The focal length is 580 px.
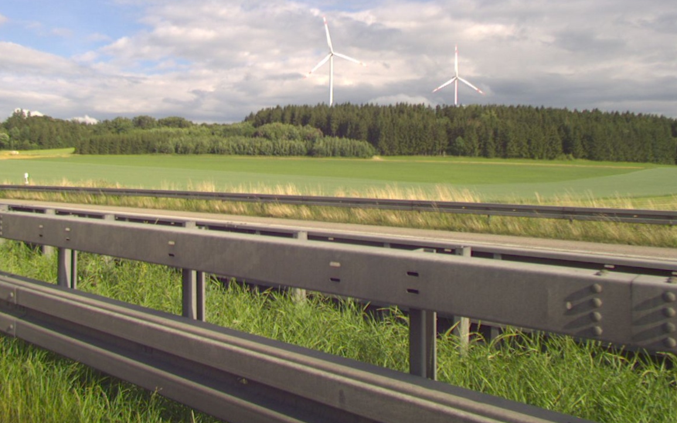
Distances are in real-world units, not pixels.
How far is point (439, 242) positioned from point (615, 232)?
168 inches

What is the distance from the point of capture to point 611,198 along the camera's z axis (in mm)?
14846

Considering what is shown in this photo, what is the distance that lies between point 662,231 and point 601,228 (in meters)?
1.18

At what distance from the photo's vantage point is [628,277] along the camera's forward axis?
372 inches

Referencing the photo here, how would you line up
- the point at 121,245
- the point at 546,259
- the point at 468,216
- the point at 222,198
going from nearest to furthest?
the point at 546,259 → the point at 121,245 → the point at 468,216 → the point at 222,198

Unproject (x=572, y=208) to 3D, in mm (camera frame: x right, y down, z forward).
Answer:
(5543, -126, 15018)

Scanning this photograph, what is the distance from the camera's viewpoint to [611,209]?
14.6 metres

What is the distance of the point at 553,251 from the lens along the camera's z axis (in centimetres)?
1209

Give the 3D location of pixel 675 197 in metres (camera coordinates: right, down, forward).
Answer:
(7.53, -0.38, 14.46)

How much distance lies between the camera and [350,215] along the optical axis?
18465 millimetres

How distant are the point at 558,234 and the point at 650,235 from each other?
6.02 feet

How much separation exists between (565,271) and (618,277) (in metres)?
0.71

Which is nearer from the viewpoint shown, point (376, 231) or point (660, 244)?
point (660, 244)

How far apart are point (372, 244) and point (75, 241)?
6.85 metres

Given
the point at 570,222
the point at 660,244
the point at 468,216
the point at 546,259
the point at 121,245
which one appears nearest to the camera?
the point at 546,259

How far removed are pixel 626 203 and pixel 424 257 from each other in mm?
6111

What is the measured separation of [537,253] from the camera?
38.3 feet

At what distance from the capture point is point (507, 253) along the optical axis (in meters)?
11.8

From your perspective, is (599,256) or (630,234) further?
(630,234)

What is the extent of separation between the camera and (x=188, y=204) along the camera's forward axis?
22.4 metres

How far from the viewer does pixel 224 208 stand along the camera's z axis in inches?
836

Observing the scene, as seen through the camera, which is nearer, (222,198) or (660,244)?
(660,244)

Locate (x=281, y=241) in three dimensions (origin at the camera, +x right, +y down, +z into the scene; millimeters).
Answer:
(-1289, 656, 13122)
